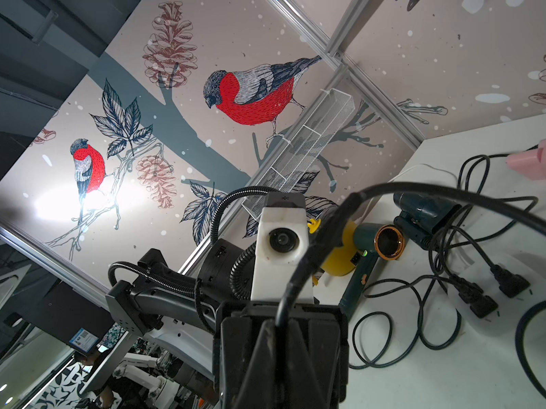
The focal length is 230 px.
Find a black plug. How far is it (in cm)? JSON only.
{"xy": [512, 283], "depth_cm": 27.8}
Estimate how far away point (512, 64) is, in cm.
44.8
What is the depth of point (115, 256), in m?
0.737
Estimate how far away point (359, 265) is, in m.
0.546
